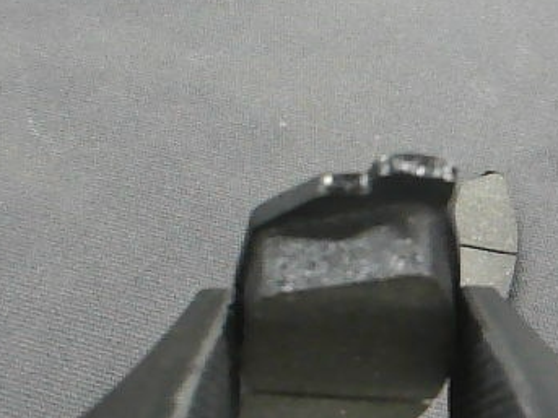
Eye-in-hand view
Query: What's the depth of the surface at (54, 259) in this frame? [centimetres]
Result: 42.1
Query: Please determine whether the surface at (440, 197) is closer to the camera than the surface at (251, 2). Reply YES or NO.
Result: YES
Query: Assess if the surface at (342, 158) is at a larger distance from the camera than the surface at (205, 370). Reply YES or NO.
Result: YES
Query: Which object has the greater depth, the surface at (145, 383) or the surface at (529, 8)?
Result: surface at (529, 8)
